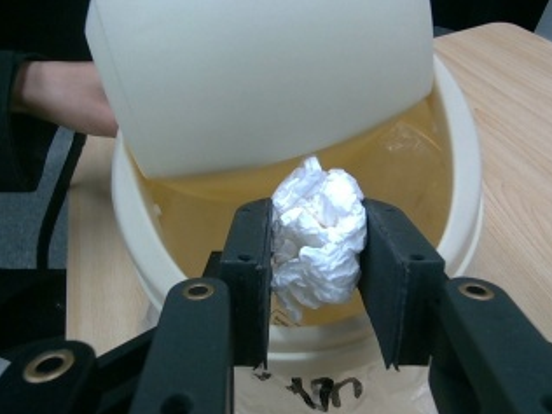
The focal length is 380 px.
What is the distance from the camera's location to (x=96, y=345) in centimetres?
25.8

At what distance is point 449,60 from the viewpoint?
47.0cm

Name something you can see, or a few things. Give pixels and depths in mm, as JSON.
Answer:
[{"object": "crumpled white paper ball", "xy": [317, 236], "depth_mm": 90}, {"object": "tilted lid", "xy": [264, 75], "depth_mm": 97}]

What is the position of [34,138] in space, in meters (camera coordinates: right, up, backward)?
(-0.168, 0.048, -0.266)

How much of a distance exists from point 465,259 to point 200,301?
0.09 meters

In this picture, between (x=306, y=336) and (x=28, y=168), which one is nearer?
(x=306, y=336)

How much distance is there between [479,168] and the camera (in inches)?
4.52

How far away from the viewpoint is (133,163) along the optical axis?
4.62 inches

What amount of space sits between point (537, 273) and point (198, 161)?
0.26m

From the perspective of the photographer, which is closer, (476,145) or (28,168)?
(476,145)

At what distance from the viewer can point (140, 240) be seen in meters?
0.11

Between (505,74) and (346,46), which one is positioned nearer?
(346,46)

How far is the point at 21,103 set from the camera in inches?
9.68

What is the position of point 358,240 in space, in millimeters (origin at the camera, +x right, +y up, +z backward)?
(20, -8, -91)

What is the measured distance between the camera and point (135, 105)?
99 mm

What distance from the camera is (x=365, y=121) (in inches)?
4.22

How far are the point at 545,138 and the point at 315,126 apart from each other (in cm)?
35.2

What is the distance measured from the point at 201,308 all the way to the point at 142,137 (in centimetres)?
5.8
